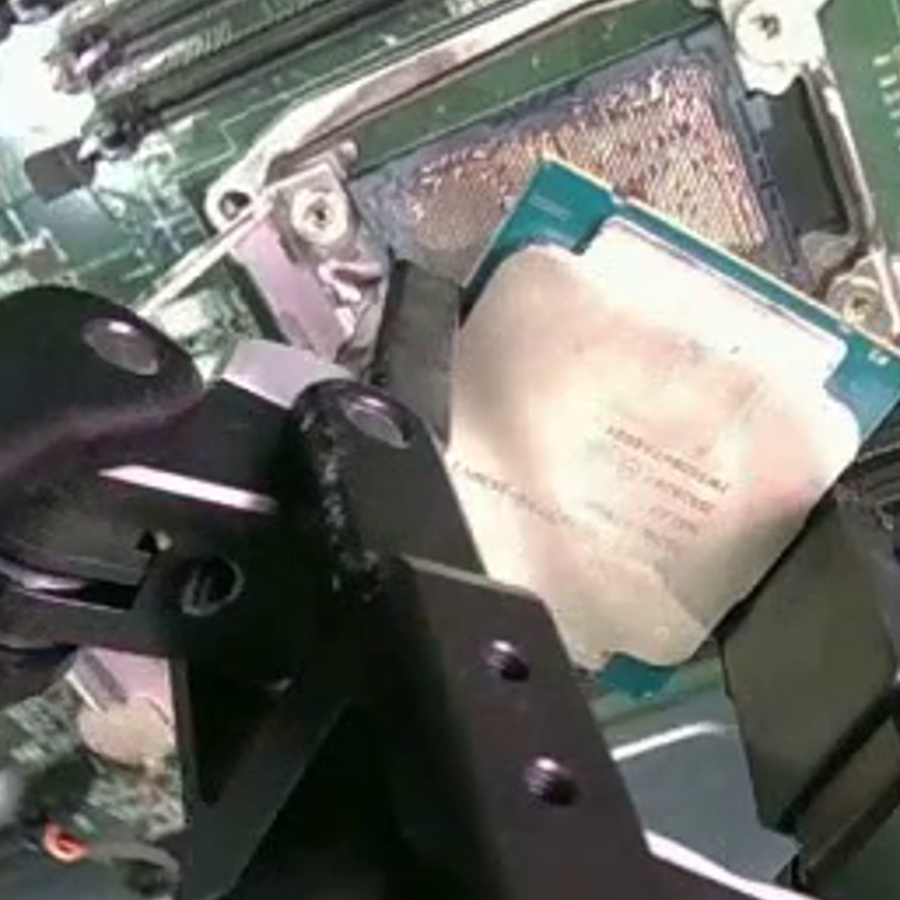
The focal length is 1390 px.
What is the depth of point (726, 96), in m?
0.20
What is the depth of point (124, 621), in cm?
10.3
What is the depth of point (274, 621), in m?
0.11
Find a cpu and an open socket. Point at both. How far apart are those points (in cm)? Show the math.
Cpu: at (660, 464), depth: about 14.4 cm
Open socket: at (663, 127), depth: about 20.4 cm
Offset across the image: about 5.3 cm
Depth offset = 20.4 - 14.4 = 6.0 cm
Total distance = sqrt(offset across the image^2 + depth offset^2) = sqrt(5.3^2 + 6.0^2) = 8.0 cm
